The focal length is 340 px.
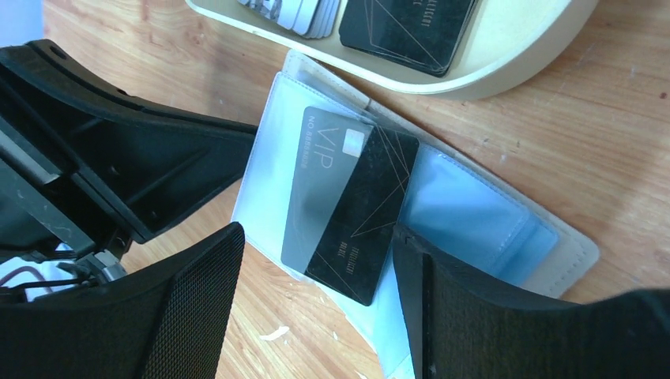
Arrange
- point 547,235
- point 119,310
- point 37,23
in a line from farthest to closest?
point 37,23
point 547,235
point 119,310

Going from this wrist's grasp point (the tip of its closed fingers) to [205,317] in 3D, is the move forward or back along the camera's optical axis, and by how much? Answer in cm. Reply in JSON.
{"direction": "back", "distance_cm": 4.6}

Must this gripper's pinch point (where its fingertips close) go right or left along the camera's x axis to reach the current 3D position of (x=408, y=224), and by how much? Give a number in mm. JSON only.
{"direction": "right", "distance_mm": 38}

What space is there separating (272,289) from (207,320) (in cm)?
12.0

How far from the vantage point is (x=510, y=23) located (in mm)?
115

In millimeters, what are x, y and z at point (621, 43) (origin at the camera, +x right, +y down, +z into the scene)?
(88, -44, 102)

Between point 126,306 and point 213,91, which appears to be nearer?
point 126,306

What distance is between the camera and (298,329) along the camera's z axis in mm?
210

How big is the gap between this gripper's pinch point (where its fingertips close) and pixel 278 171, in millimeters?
45

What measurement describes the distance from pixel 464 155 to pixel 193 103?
0.674 feet

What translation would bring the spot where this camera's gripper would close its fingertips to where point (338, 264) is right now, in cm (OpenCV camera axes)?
(0.9, 1.8, 1.6)

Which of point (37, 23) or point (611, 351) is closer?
point (611, 351)

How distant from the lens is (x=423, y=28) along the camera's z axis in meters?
0.130

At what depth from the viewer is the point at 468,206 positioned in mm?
130

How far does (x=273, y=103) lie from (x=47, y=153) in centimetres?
10.0

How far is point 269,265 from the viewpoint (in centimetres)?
22.0

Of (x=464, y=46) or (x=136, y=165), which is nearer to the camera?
(x=464, y=46)

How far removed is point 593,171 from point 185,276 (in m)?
0.129

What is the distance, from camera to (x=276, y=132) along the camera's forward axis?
176mm

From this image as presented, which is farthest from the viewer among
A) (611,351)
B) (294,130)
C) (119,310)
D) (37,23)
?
(37,23)

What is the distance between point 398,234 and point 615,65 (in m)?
0.089

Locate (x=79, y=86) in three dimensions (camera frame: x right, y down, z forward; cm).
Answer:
(-11.3, -4.5, 15.1)

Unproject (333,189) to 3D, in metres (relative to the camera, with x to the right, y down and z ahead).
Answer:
(0.001, 0.001, 0.159)

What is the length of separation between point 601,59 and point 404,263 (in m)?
0.091

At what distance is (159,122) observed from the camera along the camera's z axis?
16.2 centimetres

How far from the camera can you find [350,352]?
185mm

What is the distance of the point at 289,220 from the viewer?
179 mm
